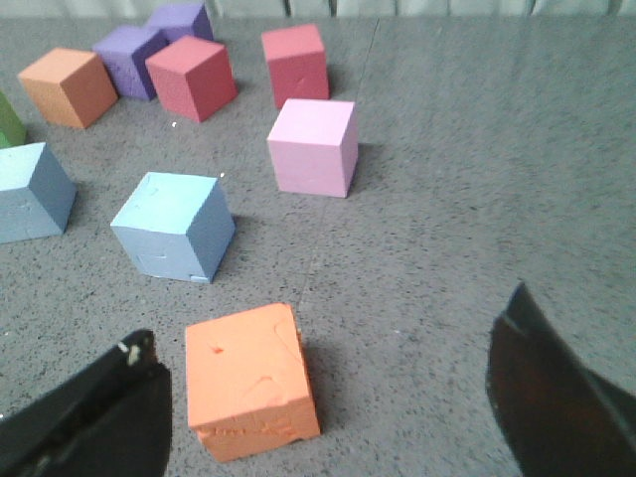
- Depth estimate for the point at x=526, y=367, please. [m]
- 0.096 metres.
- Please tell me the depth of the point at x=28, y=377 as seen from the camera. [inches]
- 13.6 inches.
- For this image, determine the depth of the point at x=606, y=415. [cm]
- 7.4 centimetres.
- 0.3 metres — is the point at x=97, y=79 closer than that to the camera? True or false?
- False.
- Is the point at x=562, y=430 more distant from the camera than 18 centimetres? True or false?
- False.
